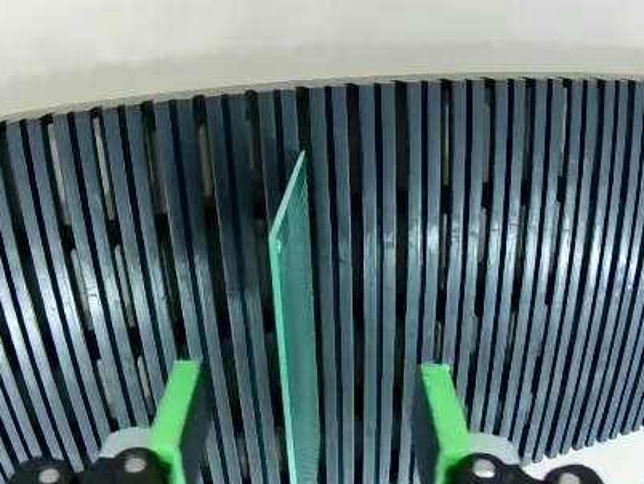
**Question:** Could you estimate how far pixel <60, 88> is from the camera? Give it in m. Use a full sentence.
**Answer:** In camera coordinates, pixel <60, 88> has a depth of 0.174 m.

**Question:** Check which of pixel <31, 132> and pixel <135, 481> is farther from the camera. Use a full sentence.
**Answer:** Between pixel <31, 132> and pixel <135, 481>, the greater distance from the camera belongs to pixel <31, 132>.

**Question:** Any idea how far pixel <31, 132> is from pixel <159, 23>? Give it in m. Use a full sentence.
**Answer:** Between pixel <31, 132> and pixel <159, 23>, the distance is 0.055 m.

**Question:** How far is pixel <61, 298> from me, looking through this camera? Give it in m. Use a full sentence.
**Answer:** The z-distance from the camera to pixel <61, 298> is 0.180 m.

